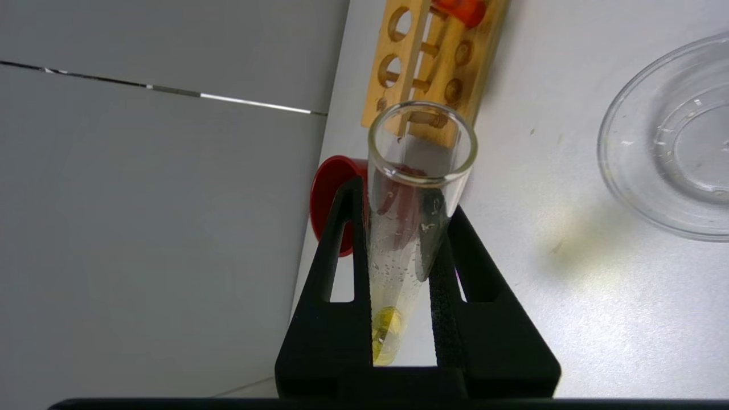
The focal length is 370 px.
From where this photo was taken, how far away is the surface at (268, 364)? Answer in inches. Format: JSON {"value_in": 22.4}
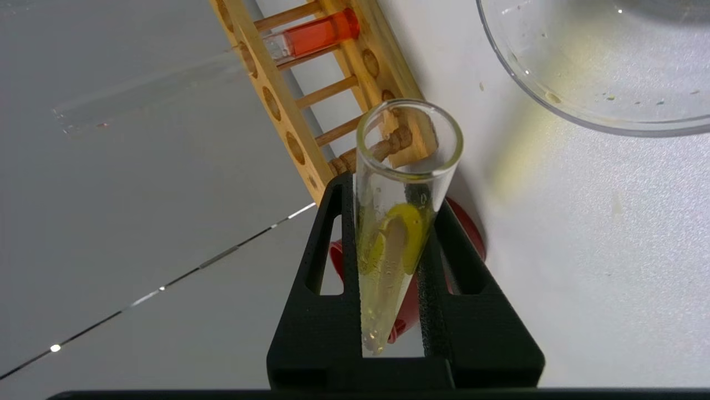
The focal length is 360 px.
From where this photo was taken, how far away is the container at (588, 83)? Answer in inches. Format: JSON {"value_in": 4.4}
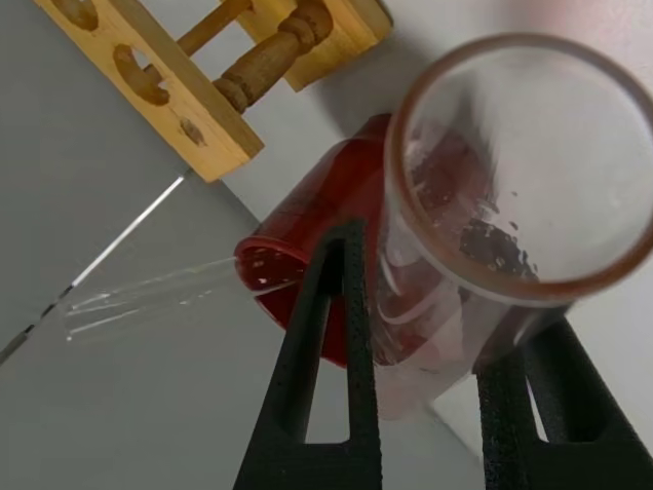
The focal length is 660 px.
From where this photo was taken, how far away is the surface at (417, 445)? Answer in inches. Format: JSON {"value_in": 20.4}
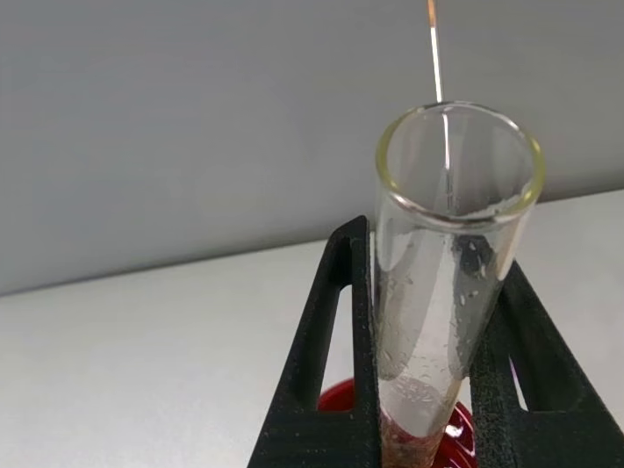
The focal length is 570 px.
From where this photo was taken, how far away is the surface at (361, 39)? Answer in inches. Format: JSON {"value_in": 10.7}
